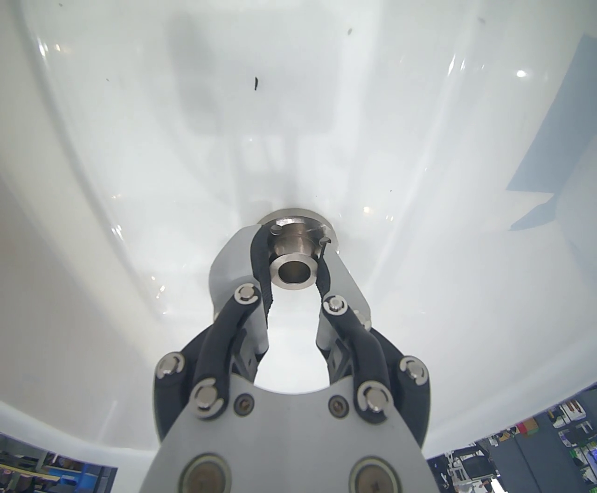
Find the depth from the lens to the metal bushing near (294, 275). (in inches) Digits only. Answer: 5
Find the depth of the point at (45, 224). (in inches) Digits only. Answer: 5
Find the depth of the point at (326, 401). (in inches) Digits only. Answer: 2
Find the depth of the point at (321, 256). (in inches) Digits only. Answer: 5
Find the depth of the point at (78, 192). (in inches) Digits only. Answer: 5
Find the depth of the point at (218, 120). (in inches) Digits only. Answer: 4
